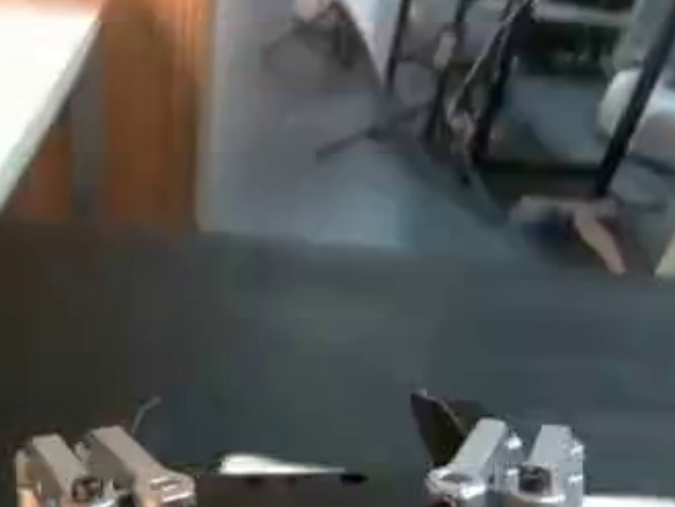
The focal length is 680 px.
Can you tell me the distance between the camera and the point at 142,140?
899mm

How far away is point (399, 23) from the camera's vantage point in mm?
3090

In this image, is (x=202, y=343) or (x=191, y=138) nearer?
(x=202, y=343)

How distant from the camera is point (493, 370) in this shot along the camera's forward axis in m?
0.350

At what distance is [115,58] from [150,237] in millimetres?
576

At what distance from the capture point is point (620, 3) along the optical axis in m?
3.661

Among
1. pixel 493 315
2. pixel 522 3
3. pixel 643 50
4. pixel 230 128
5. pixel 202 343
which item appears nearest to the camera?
pixel 202 343

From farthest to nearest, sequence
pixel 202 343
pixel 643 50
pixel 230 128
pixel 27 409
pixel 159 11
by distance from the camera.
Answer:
pixel 643 50
pixel 230 128
pixel 159 11
pixel 202 343
pixel 27 409

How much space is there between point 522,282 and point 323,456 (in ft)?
0.622

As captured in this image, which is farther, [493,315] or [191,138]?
[191,138]

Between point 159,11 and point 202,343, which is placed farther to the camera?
point 159,11

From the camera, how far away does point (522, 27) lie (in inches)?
79.42

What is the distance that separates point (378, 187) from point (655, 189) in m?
1.086

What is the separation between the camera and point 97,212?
3.273 ft

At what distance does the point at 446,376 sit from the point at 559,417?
5.4cm

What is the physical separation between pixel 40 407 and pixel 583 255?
79.09 inches

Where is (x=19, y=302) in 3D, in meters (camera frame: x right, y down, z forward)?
(-0.158, 0.025, 0.321)

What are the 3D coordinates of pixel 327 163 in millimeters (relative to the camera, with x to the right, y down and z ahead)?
(-41, -311, 2341)

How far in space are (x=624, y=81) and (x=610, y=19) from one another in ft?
3.143

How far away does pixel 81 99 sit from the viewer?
0.881 metres

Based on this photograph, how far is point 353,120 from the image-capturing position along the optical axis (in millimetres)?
2700

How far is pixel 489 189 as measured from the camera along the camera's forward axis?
7.640 feet

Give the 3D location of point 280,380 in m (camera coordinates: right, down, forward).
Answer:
(-0.027, 0.059, 0.314)
